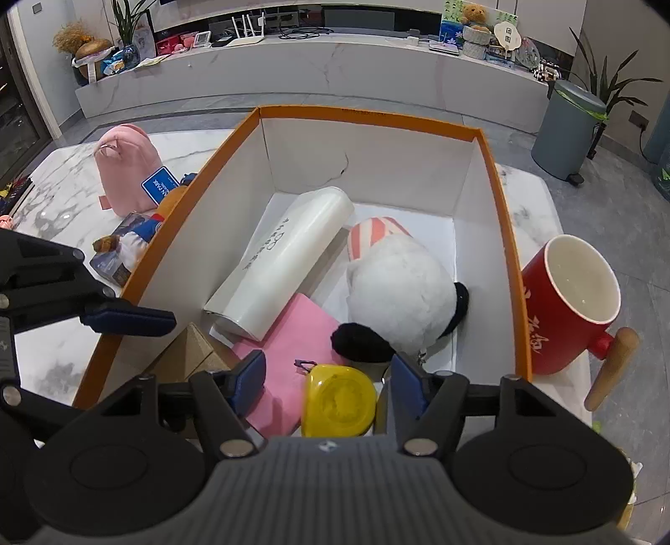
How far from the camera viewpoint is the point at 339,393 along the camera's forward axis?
7.55 inches

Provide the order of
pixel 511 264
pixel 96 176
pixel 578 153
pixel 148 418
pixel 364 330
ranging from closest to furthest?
pixel 148 418 < pixel 511 264 < pixel 364 330 < pixel 96 176 < pixel 578 153

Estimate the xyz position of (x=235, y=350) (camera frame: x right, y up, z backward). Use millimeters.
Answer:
(-75, -53, -238)

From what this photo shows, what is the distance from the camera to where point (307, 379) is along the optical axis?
0.200 metres

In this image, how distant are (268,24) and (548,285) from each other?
1.904 meters

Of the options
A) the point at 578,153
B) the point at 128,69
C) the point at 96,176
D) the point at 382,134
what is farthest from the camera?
the point at 128,69

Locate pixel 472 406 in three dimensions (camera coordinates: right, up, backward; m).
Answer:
(0.044, -0.039, -0.086)

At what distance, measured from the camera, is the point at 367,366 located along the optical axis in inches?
8.97

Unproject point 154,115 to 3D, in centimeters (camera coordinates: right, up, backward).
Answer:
(-108.1, 102.4, -150.6)

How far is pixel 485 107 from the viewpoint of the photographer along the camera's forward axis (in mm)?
1246

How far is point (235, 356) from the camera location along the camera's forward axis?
0.751 ft

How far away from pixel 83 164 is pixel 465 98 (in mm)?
1561

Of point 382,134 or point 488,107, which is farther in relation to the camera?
point 488,107

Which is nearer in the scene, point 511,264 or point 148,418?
point 148,418

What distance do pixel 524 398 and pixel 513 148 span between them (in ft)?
4.852

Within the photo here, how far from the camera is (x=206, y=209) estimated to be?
227 millimetres

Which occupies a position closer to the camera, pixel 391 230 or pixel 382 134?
pixel 391 230

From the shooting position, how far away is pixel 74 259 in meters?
0.121

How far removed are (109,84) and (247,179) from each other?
2382mm

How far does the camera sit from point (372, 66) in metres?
1.256

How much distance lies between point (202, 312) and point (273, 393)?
91 mm

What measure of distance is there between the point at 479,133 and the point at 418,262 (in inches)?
5.55

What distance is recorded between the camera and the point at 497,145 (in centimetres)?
116.9
